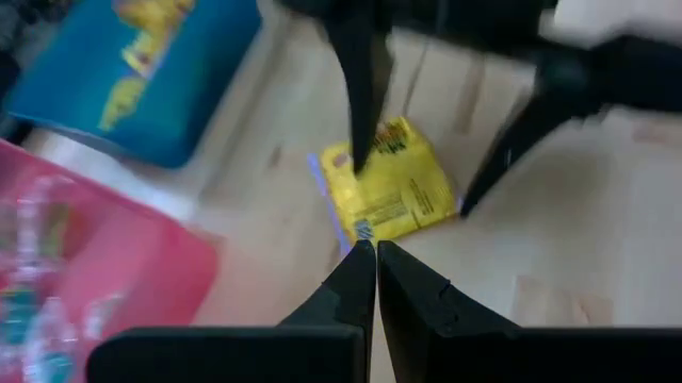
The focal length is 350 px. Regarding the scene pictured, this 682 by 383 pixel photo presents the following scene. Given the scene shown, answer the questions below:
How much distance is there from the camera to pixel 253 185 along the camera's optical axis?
245 millimetres

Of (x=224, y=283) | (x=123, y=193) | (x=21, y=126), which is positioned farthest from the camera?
(x=21, y=126)

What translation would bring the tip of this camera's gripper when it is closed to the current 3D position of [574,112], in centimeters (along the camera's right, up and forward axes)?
(8.2, 5.2, 2.6)

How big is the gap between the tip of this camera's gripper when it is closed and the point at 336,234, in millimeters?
106

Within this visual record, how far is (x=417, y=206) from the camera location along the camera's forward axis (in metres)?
0.201

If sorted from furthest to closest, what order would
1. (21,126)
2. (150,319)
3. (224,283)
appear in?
(21,126) > (224,283) > (150,319)

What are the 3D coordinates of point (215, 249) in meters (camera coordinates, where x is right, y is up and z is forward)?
(-0.087, -0.037, 0.233)

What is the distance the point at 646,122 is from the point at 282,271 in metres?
0.228

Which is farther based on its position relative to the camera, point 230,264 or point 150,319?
point 230,264

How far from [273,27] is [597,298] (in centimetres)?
30.6

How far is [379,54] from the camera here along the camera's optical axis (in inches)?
6.83

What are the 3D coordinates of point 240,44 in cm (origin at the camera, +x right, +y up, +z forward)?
(-8.9, 12.9, 29.4)

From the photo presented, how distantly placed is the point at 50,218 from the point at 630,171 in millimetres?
395

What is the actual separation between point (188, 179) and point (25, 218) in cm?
12.6

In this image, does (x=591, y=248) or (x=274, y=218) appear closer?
(x=591, y=248)

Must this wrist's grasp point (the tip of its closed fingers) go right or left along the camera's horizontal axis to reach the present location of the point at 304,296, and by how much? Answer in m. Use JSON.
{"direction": "left", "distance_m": 0.034}

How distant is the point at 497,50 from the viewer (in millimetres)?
156

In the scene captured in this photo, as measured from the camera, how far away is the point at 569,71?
138 millimetres

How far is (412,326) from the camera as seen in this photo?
2.68 inches

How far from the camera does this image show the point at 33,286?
0.823ft

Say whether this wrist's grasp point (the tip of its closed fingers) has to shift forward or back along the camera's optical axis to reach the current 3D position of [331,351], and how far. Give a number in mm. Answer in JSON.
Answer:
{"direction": "back", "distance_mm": 74}

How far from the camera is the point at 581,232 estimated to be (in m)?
0.180

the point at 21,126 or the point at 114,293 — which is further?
the point at 21,126

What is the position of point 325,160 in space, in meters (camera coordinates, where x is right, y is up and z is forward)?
(-0.012, 0.023, 0.230)

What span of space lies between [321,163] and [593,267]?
16.5cm

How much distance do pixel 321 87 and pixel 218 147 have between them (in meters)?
0.091

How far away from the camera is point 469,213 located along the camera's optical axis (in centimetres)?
19.7
